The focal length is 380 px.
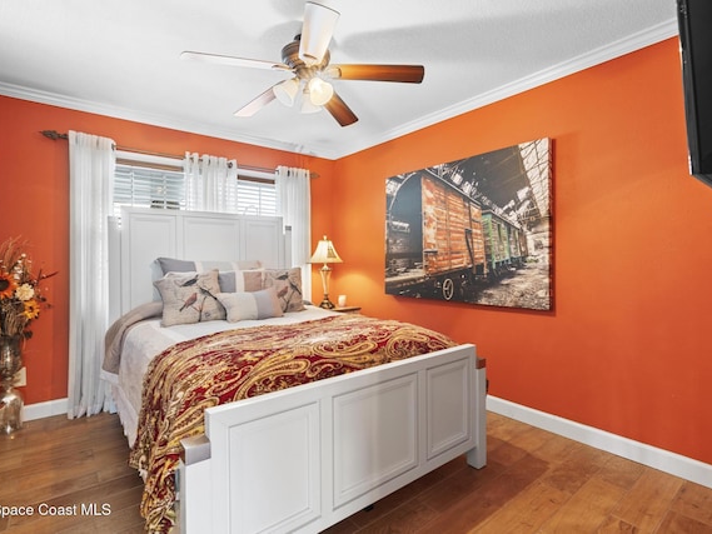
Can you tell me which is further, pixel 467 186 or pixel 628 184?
pixel 467 186

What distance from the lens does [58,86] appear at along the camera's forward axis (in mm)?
2788

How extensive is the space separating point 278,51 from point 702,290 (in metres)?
2.86

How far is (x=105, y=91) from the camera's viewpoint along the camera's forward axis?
2888 millimetres

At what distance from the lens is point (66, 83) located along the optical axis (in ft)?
8.96

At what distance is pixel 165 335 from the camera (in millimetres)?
2243

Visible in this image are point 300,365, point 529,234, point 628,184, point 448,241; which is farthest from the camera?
point 448,241

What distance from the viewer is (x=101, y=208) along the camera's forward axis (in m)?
3.07

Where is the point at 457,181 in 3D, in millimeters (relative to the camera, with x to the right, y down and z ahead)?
(868, -734, 3283)

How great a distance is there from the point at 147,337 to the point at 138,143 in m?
1.99

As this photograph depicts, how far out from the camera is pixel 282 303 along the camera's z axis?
3.09 meters

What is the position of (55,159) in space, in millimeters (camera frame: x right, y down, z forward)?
(-2443, -875, 2966)

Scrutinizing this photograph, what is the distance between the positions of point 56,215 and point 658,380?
4.40 m

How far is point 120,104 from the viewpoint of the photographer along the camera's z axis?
313 centimetres

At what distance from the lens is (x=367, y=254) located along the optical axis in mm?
4301

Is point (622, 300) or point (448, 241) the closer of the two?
point (622, 300)

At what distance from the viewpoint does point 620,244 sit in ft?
7.99

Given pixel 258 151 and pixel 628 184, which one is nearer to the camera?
pixel 628 184

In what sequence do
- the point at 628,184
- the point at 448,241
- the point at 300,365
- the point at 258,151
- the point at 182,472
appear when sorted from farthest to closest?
1. the point at 258,151
2. the point at 448,241
3. the point at 628,184
4. the point at 300,365
5. the point at 182,472

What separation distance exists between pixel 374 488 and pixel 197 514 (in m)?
0.82

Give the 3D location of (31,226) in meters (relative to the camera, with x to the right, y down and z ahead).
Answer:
(-2.55, -0.32, 2.87)

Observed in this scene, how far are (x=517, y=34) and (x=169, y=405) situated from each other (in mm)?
2708

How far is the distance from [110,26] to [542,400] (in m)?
3.71
